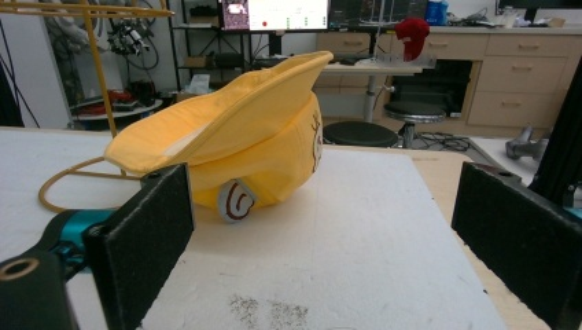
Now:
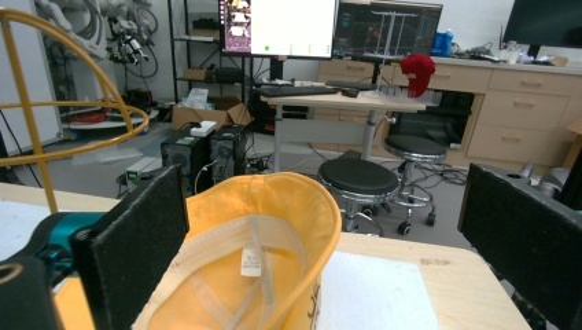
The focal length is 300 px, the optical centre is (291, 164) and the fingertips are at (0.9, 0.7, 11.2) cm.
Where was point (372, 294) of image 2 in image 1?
[368, 169]
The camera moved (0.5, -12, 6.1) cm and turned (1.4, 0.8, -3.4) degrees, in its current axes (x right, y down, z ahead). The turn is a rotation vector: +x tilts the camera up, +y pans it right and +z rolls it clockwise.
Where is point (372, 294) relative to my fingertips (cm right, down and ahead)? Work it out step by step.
In image 1: (368, 169)
Lens distortion: small
Corrected for the turn = (368, 169) rotated by (-1.4, -0.8, 3.4) degrees = (363, 181)
Parallax in y = 181 - 294 = -113 px
Pixels from centre = 181 - 164 = 17 px
Depth = (focal length * move down - pixels from centre * move ahead) / parallax = (300 * (-12) - 17 * 6.1) / (-113) = (-3600 - 103.7) / (-113) = -3703.7 / (-113) = 32.8 cm
Right of the camera: about 9.0 cm
Down from the camera: about 14.4 cm
Offset = (right, down, depth) - fingertips = (9.0, 14.4, 32.8) - (0.9, 0.7, 11.2) = (8.1, 13.7, 21.6) cm
Would the fingertips close on that exact spot? no
